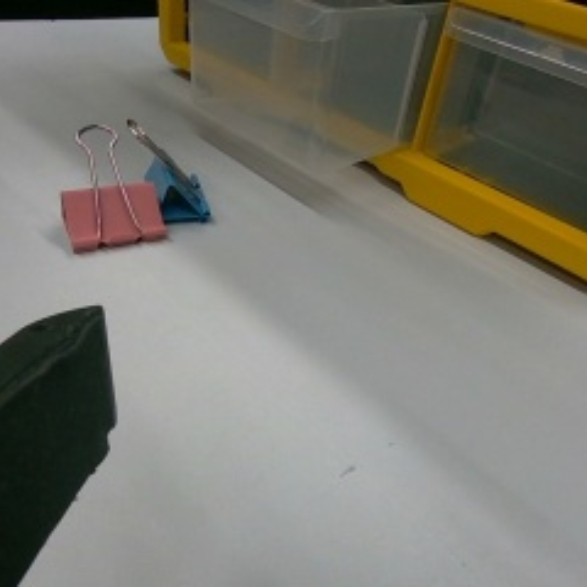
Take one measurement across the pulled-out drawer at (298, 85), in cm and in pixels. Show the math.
True span ≈ 13.6 cm
Edges: (194, 85), (424, 85)
Apparent span = 424 - 194 = 230 px
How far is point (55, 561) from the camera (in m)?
0.134
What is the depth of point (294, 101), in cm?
26.5
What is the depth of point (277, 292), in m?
0.235
